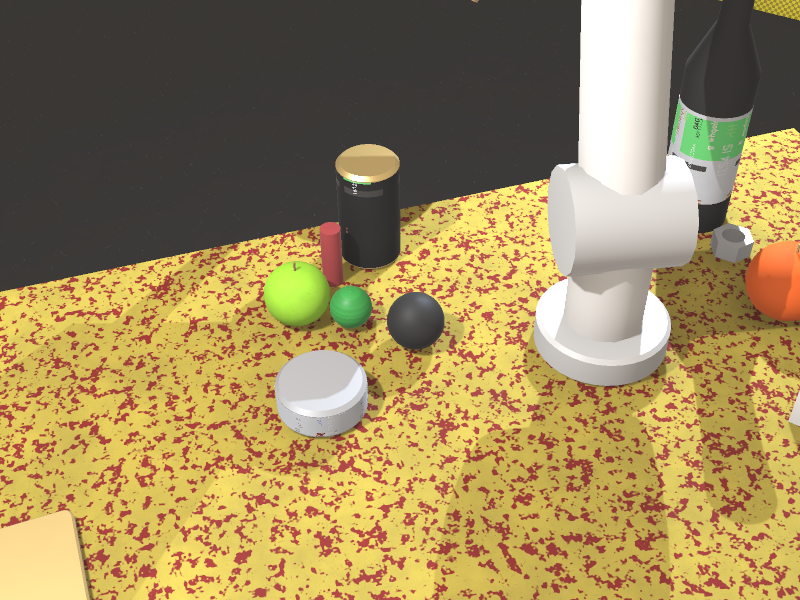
The spot at 575,57 is more remote from the camera than the ball @ 351,306 by 2.291 m.
The can @ 369,205 is more remote from the camera than the spot at 582,1 by 0.205 m.
The spot at 554,23 is more remote from the camera than the spot at 799,415 by 2.540 m.
Along the camera's viewing axis, the cylinder @ 331,253 is 1.084 m out.
The spot at 722,157 has a depth from the camera of 1.110 m.
In the real scene, the can @ 369,205 and the ball @ 351,306 are separated by 0.110 m, point to point.
The estimated depth of the spot at 554,275 from the camera is 1.126 m.
In the real scene, the cylinder @ 331,253 and the spot at 799,415 are separated by 0.477 m, point to point.
